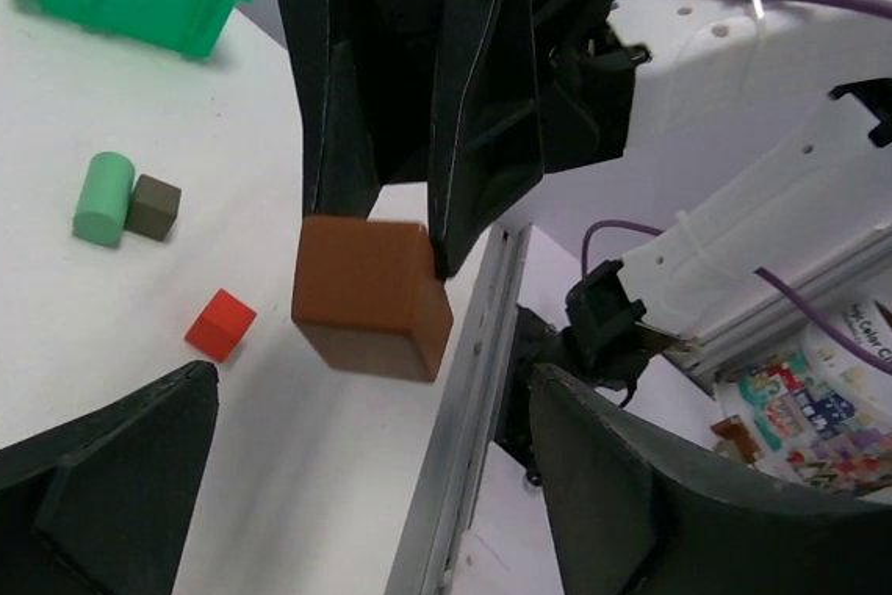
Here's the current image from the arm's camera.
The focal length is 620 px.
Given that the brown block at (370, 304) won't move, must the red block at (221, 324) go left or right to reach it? Right.
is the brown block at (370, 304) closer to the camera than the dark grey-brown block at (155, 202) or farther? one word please Closer.
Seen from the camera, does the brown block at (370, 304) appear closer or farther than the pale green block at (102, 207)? Closer.
